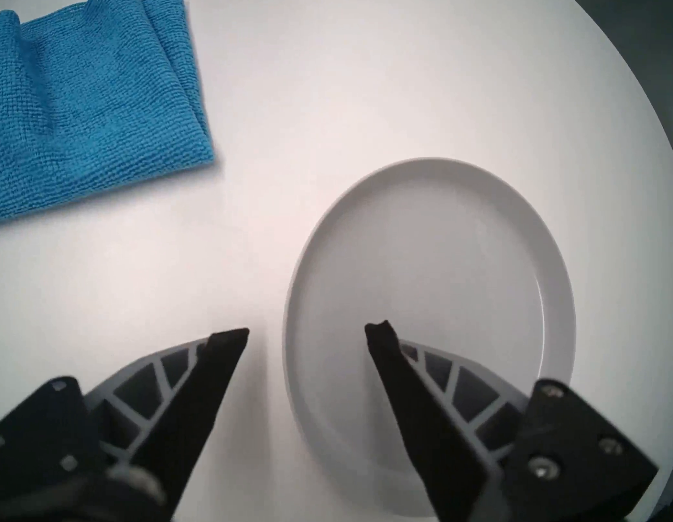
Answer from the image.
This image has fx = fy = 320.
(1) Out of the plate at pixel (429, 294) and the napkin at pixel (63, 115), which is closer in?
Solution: The napkin.
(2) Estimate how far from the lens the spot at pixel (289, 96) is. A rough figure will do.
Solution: 17 cm.
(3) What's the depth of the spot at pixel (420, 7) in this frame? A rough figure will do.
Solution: 21 cm.
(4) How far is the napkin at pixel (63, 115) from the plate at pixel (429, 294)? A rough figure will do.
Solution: 21 cm.
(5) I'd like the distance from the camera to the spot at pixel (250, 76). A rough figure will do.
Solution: 16 cm.
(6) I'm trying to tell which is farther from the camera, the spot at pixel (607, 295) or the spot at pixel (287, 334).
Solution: The spot at pixel (607, 295).
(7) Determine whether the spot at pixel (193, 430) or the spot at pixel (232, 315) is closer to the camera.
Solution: The spot at pixel (193, 430).
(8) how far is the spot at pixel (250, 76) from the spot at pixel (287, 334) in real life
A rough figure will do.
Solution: 14 cm.
